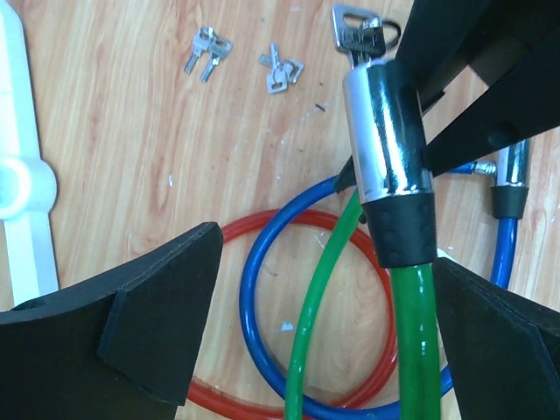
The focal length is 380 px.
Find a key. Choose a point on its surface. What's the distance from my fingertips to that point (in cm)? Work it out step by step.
Where the fingertips would meet: at (318, 261), depth ~ 14.9 cm
Key: at (204, 34), depth ~ 32.9 cm
Ahead = object depth - fingertip depth = 32.9 - 14.9 = 18.0 cm
Right of the fingertips ~ -10.1 cm
Down from the fingertips ~ -17.6 cm
Straight-line distance = sqrt(ahead**2 + right**2 + down**2) = sqrt(18.0**2 + (-10.1)**2 + (-17.6)**2) = 27.1 cm
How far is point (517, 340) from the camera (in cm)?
8.0
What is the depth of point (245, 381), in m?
0.30
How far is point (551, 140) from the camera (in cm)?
27.2
